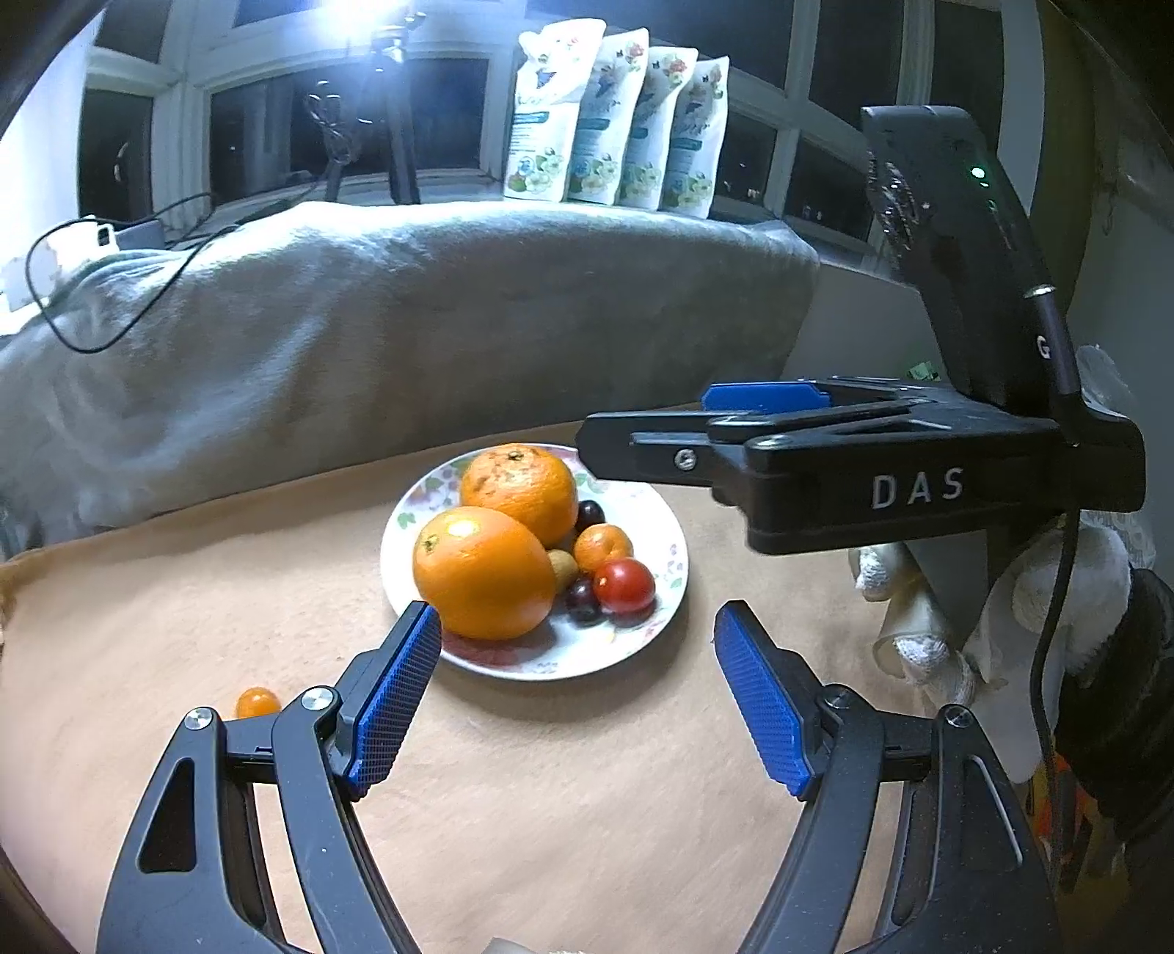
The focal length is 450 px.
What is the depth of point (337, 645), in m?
0.218
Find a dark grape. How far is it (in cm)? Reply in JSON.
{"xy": [580, 594], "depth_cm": 24.2}
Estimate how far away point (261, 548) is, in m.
0.253
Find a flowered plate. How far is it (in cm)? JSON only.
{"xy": [556, 650], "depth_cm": 22.0}
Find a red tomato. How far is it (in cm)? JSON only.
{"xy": [625, 588], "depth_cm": 22.5}
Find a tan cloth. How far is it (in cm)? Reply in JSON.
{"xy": [605, 813], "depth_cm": 16.8}
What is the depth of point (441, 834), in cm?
15.3
